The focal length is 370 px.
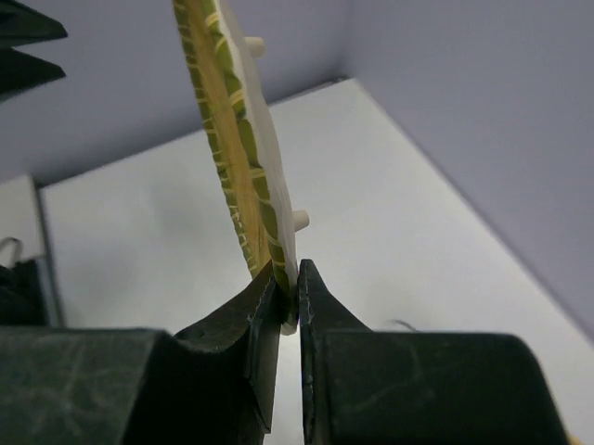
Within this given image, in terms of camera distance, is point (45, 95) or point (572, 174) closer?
point (572, 174)

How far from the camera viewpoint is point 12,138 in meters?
0.636

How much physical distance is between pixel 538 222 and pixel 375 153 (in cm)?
31.3

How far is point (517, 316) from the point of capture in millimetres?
558

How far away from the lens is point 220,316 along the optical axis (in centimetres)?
8.7

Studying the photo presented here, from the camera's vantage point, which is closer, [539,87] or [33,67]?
[33,67]

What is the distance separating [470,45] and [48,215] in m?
0.768

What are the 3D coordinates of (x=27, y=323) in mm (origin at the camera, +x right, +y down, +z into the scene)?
(-400, 148, 521)

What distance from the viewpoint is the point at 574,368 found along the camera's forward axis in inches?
20.41

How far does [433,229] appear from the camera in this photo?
64.0 cm

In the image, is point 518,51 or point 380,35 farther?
point 380,35

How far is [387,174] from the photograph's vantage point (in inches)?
27.66

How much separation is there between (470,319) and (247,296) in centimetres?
54.6

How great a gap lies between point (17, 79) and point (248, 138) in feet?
1.389

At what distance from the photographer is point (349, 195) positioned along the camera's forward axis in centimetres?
68.0

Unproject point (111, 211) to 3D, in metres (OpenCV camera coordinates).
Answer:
(-0.355, -0.016, 0.667)

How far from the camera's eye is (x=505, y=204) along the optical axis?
1.957 feet

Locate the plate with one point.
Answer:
(232, 139)
